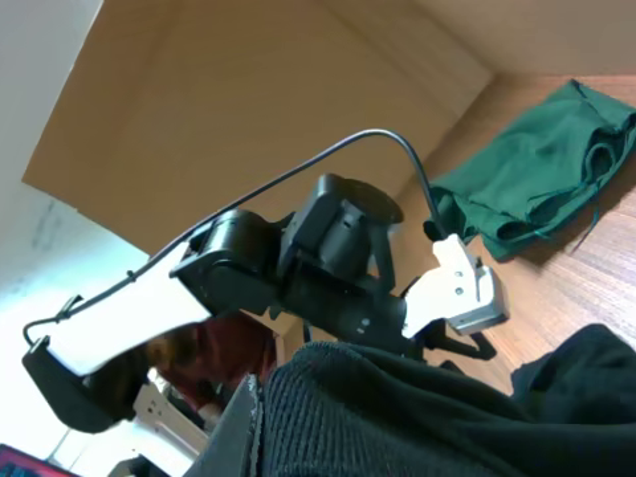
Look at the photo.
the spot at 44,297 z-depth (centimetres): 232.5
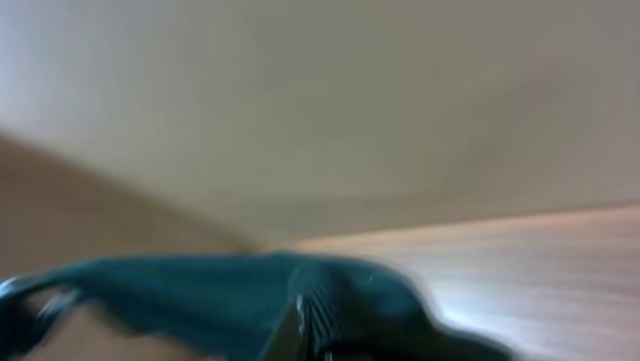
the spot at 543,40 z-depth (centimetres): 28.6
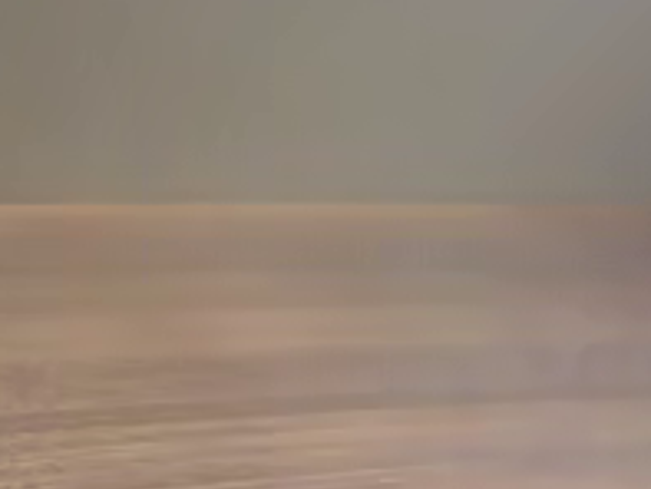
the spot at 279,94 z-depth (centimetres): 66.4
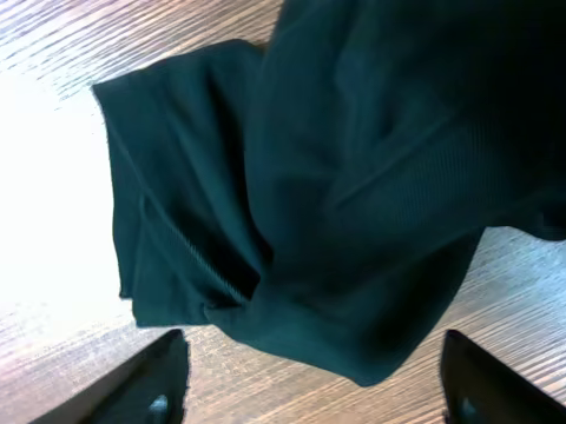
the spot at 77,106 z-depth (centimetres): 17.6
